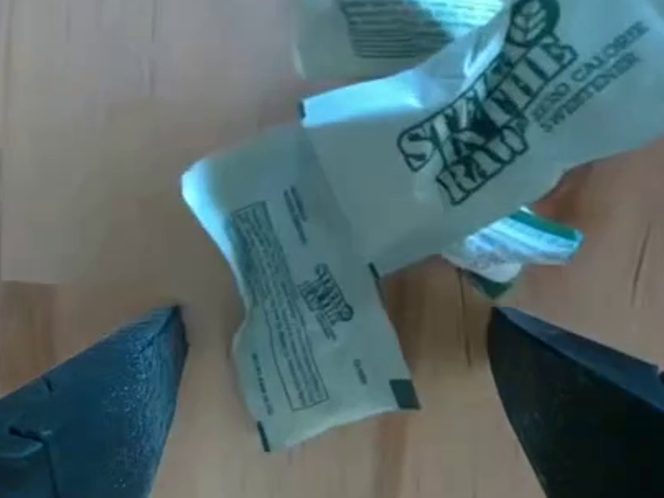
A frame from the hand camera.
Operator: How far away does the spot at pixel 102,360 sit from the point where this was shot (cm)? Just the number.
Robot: 7.9
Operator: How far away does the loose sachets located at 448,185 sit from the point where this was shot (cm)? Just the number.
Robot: 8.4
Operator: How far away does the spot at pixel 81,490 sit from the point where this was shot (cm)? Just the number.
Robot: 6.5
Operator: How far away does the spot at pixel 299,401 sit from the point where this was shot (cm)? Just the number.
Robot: 10.9
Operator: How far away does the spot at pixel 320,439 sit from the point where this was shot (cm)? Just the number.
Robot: 11.1
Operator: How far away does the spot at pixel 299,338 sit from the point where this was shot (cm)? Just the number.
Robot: 10.7
